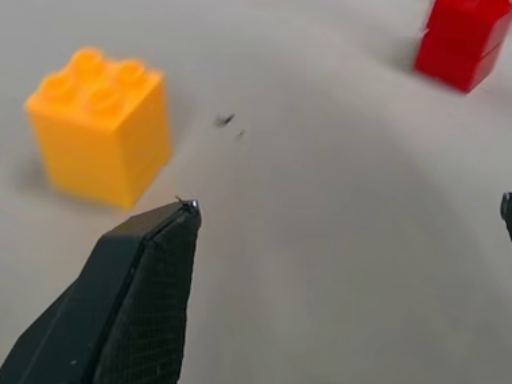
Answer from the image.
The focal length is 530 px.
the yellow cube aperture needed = 5.0 centimeters
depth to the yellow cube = 16.2 centimeters
